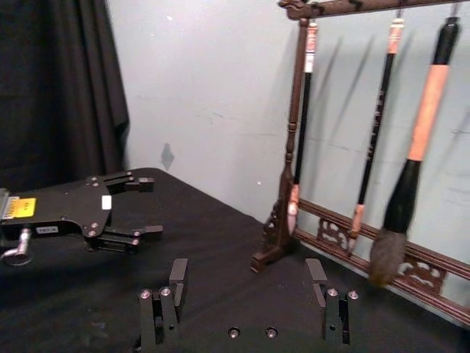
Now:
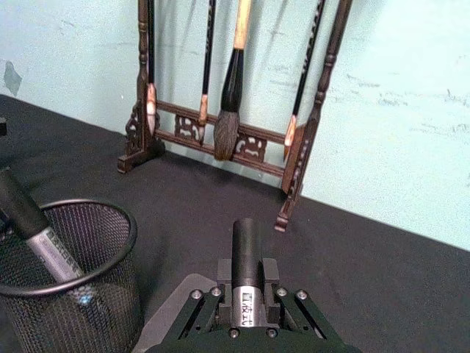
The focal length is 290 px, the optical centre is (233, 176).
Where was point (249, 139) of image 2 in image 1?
[419, 264]
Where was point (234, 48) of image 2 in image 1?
[408, 159]
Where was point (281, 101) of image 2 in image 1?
[466, 215]
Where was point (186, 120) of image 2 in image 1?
[332, 225]
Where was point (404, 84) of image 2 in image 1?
out of view
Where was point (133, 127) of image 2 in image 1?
[271, 225]
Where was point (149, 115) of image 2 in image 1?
[290, 215]
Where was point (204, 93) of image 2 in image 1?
[360, 202]
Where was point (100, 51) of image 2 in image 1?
[243, 139]
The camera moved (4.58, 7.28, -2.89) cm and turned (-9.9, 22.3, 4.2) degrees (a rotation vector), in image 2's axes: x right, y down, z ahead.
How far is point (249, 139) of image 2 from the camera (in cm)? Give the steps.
Same point in image 1: (419, 264)
Lens distortion: small
Corrected for the turn = (419, 264) rotated by (9.9, -22.3, -4.2) degrees = (286, 195)
Shift in y = 195 - 139 = 56 px
Pixels from centre = 195 - 176 = 19 px
Depth = (focal length * move down - pixels from centre * move ahead) / shift = (290 * 7.28 - 19 * (-2.89)) / 56 = (2111.2 - (-54.91)) / 56 = 2166.11 / 56 = 38.7 cm
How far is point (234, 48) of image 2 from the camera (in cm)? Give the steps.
Same point in image 1: (408, 159)
Lens distortion: small
Corrected for the turn = (408, 159) rotated by (9.9, -22.3, -4.2) degrees = (277, 105)
Shift in y = 105 - 48 = 57 px
Pixels from centre = 105 - 176 = -71 px
Depth = (focal length * move down - pixels from centre * move ahead) / shift = (290 * 7.28 - (-71) * (-2.89)) / 57 = (2111.2 - 205.19) / 57 = 1906.01 / 57 = 33.4 cm
